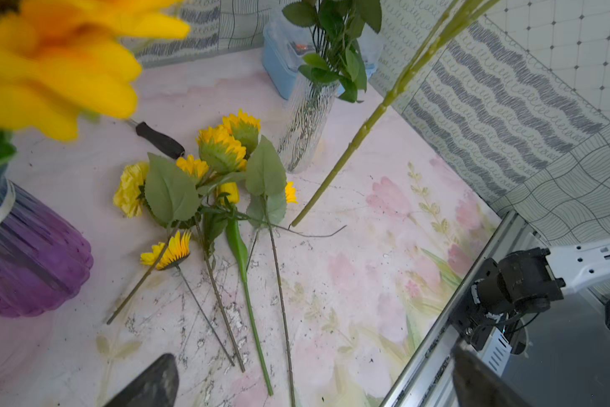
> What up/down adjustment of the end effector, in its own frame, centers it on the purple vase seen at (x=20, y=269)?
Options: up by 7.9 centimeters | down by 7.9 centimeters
down by 7.9 centimeters
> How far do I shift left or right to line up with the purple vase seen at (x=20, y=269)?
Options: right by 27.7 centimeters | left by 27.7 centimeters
left by 27.7 centimeters
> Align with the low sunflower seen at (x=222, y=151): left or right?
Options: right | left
left
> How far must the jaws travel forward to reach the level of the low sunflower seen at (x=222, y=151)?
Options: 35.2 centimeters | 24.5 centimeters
35.2 centimeters
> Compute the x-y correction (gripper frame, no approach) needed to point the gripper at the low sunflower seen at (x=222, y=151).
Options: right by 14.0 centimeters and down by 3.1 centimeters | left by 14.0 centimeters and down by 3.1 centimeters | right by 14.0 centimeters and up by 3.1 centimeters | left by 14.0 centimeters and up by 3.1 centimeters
left by 14.0 centimeters and down by 3.1 centimeters
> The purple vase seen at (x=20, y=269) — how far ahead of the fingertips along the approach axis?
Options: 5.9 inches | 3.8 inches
5.9 inches
